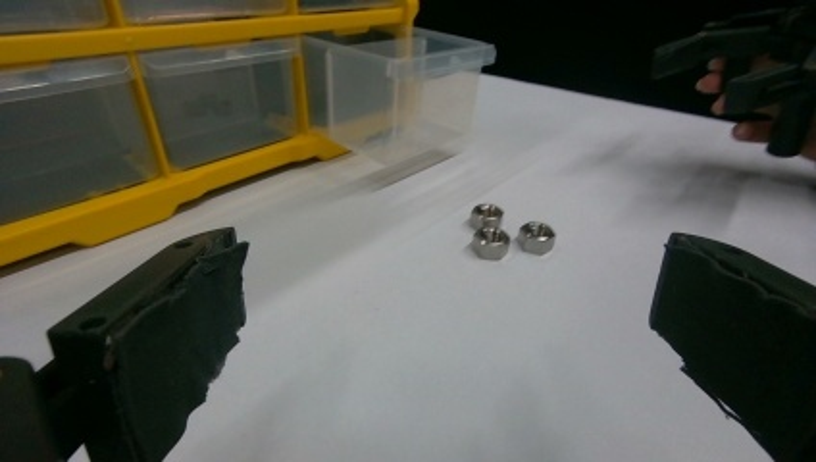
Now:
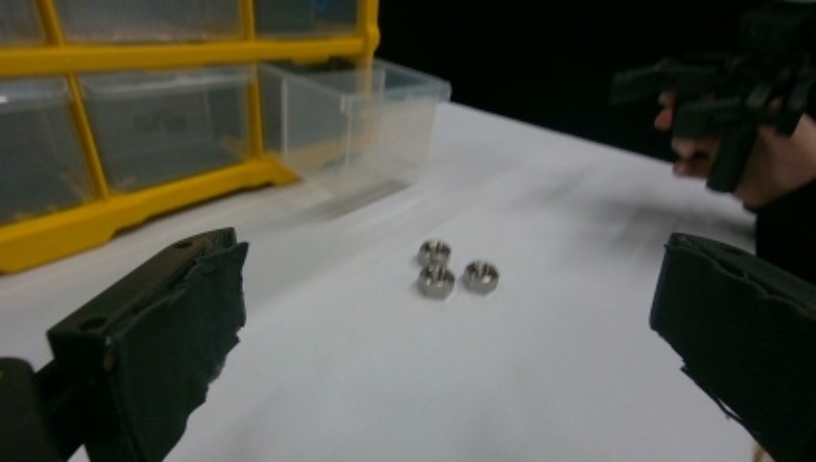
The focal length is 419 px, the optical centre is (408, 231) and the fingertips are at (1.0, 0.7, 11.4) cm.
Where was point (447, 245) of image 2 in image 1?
[499, 208]
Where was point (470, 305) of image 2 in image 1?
[526, 264]
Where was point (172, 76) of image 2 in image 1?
[222, 51]
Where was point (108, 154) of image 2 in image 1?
[168, 131]
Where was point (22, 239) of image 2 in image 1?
[95, 214]
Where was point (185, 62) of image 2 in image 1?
[234, 37]
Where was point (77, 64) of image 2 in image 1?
[137, 43]
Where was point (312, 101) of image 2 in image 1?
[357, 68]
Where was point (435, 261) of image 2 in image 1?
[488, 223]
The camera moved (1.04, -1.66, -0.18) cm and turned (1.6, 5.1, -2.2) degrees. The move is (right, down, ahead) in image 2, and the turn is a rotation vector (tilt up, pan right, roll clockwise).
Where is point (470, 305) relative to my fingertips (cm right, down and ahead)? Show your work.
In image 1: (526, 264)
Lens distortion: small
Without the rotation = (526, 264) rotated by (-1.6, -5.1, 2.2) degrees = (485, 279)
Disparity in y = 279 - 305 = -26 px
Pixels from centre = 279 - 231 = 48 px
Depth = (focal length × move down - pixels from centre × move ahead) / disparity = (419 × (-1.66) - 48 × (-0.18)) / (-26) = (-695.54 - (-8.64)) / (-26) = -686.9 / (-26) = 26.4 cm
Right of the camera = (x - centre x) × depth / focal length = (470 - 408) × 26.4 / 419 = 3.9 cm
Down from the camera = (y - centre y) × depth / focal length = (305 - 231) × 26.4 / 419 = 4.7 cm
From the fingertips = (right, down, depth) - fingertips = (3.9, 4.7, 26.4) - (1.0, 0.7, 11.4) = (2.9, 4.0, 15.0) cm
Would closing now pinch that exact spot? no
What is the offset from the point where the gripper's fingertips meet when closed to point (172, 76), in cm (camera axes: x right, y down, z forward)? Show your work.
In image 1: (222, 51)
Lens distortion: small
Without the rotation = (222, 51) rotated by (-1.6, -5.1, 2.2) degrees = (185, 49)
Disparity in y = 49 - 76 = -27 px
Pixels from centre = 49 - 231 = -182 px
Depth = (focal length × move down - pixels from centre × move ahead) / disparity = (419 × (-1.66) - (-182) × (-0.18)) / (-27) = (-695.54 - 32.76) / (-27) = -728.3 / (-27) = 27.0 cm
Right of the camera ≈ -15.4 cm
Down from the camera ≈ -10.1 cm
From the fingertips = (right, down, depth) - fingertips = (-15.4, -10.1, 27.0) - (1.0, 0.7, 11.4) = (-16.4, -10.8, 15.6) cm
Would closing now pinch that exact spot? no
